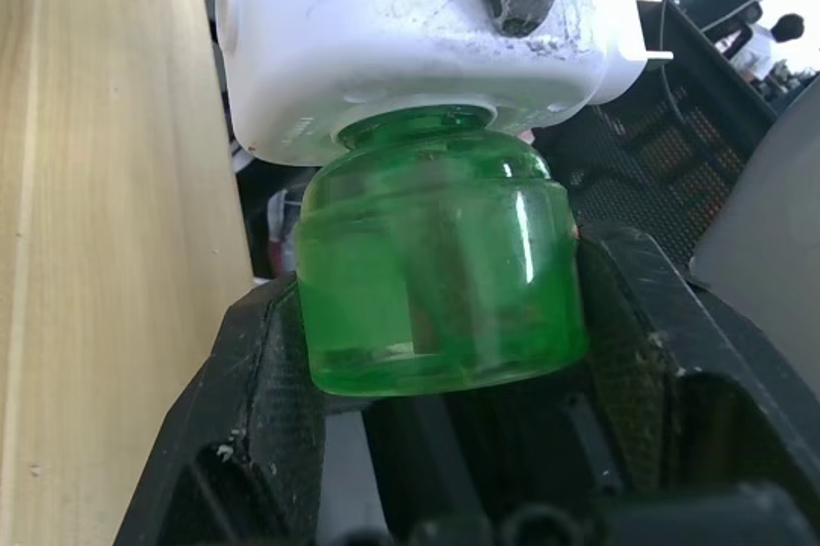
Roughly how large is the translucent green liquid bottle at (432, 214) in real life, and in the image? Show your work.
Physical size ≈ 3.8 cm
Opposite edges: (421, 108), (450, 389)
Size in the image = √((450 − 421)² + (389 − 108)²) = 282 px
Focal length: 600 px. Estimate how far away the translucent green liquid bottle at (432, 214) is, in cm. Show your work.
Depth = focal length × physical size ÷ size in the image = 600 × 3.8 ÷ 282 = 8.1 cm
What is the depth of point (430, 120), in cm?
8.3
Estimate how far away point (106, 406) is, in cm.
19.7
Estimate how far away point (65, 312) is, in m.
0.201
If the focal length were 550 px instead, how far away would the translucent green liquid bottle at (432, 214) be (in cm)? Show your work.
Depth = focal length × physical size ÷ size in the image = 550 × 3.8 ÷ 282 = 7.4 cm
